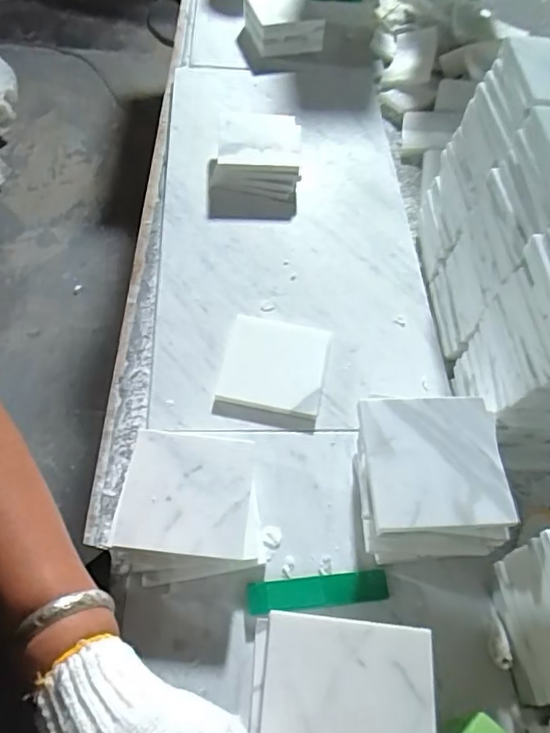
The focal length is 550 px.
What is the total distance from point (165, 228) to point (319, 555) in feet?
1.402

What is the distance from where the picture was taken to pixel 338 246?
0.670 meters

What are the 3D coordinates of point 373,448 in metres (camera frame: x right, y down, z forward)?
(0.072, 0.061, 0.406)

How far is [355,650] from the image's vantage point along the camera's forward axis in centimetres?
33.3

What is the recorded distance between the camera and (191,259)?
65.6cm

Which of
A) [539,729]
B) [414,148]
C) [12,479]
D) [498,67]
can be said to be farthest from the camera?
[414,148]

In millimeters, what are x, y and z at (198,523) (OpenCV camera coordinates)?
(-62, 126, 444)

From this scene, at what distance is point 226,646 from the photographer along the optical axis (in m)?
0.430

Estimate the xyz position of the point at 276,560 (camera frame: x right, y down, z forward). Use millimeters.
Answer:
(1, 165, 469)

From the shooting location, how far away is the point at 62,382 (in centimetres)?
141.3

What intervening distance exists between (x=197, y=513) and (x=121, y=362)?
214 mm

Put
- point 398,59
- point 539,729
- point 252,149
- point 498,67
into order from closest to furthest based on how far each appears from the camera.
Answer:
point 539,729 → point 498,67 → point 252,149 → point 398,59

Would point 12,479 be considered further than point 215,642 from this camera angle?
No

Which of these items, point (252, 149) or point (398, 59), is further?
point (398, 59)

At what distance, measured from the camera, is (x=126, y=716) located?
248 millimetres

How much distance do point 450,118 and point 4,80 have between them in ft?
5.291

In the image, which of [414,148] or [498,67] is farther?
[414,148]

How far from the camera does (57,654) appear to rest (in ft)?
0.893

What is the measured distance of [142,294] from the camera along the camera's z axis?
0.636m

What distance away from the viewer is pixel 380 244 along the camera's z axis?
0.671 meters

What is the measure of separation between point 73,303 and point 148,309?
1.065m

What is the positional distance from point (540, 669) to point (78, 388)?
123.3cm

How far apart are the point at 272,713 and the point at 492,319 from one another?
362mm
